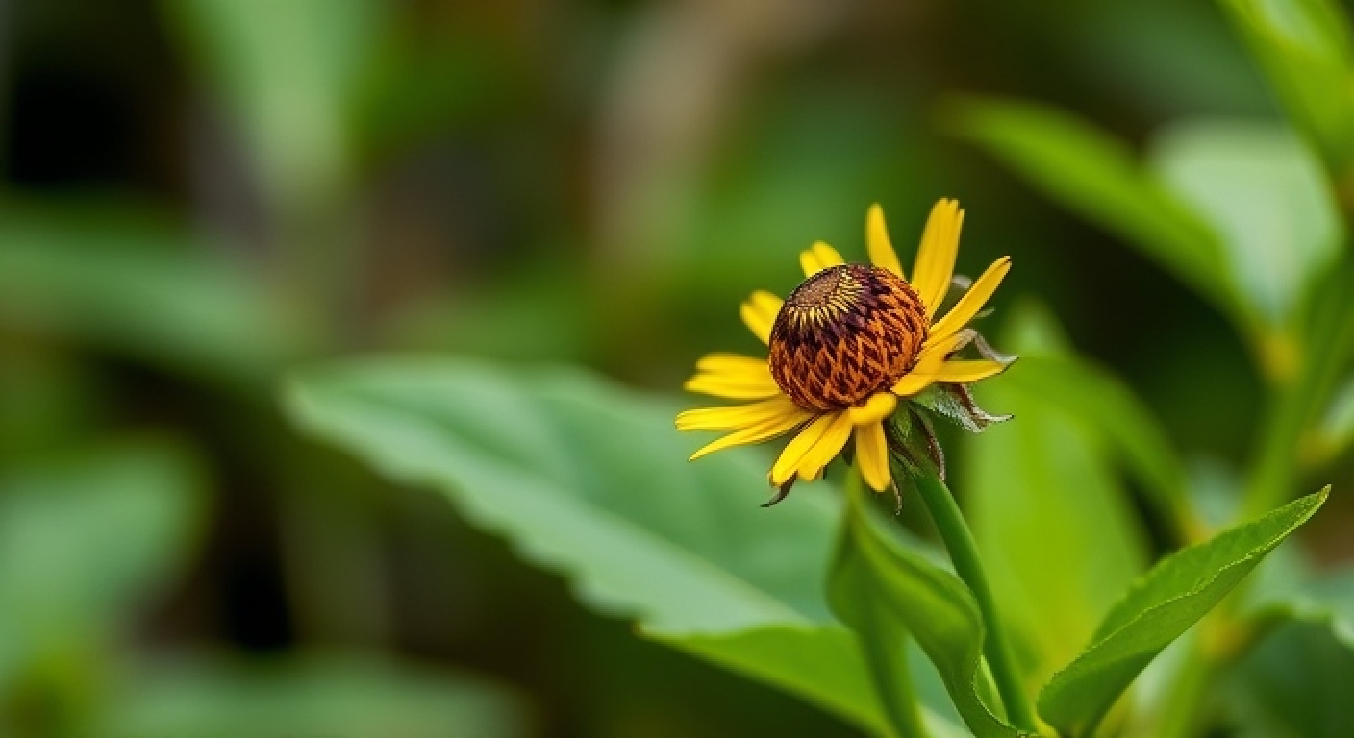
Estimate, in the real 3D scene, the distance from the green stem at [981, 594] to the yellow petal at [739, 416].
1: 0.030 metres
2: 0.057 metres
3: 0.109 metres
1
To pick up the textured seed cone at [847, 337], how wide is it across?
0.016 metres
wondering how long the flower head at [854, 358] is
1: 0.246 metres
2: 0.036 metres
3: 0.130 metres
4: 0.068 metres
2
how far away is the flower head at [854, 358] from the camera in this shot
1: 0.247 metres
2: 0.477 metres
1
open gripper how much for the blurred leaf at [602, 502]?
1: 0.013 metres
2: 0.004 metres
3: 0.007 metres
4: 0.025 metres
4
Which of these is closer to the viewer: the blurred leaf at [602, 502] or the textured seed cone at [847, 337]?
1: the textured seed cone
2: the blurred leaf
1
